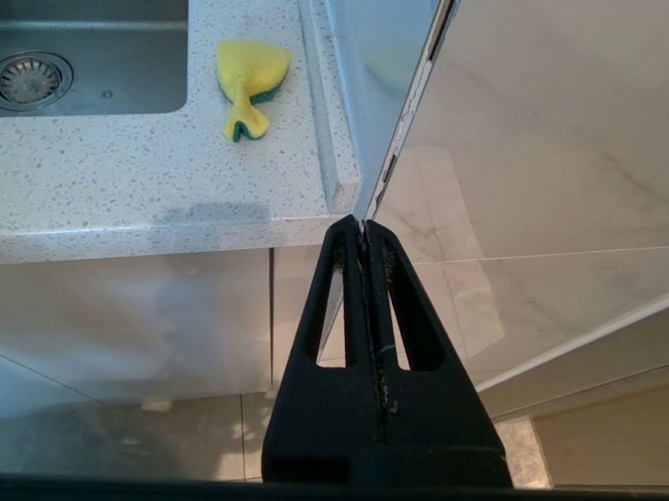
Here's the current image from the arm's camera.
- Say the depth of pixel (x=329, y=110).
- About 31.0 cm
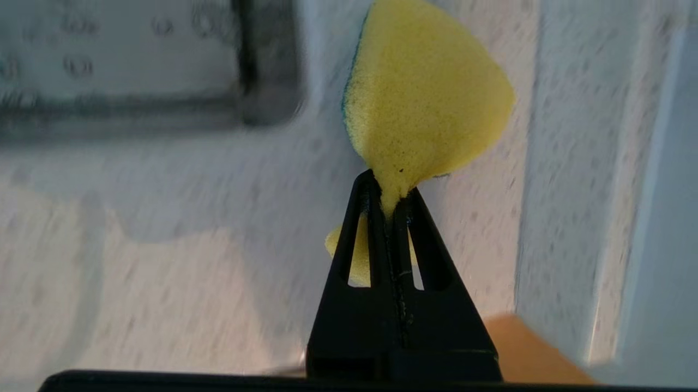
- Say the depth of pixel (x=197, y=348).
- About 13.9 cm
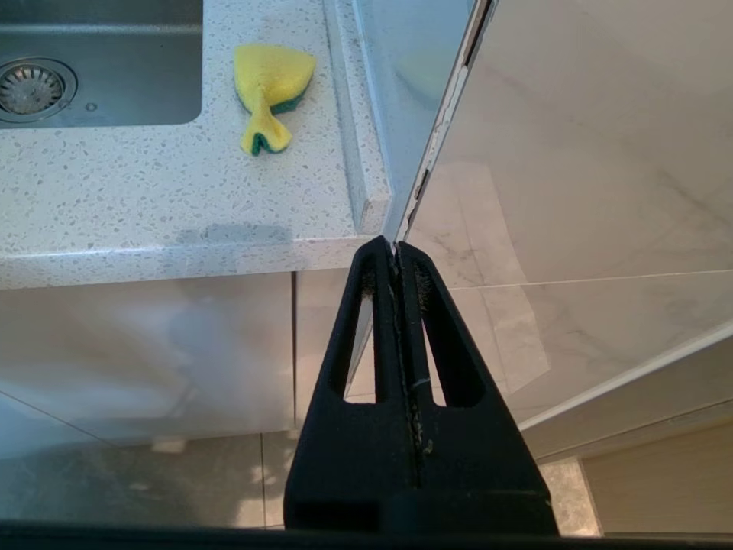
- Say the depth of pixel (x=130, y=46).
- About 67.4 cm
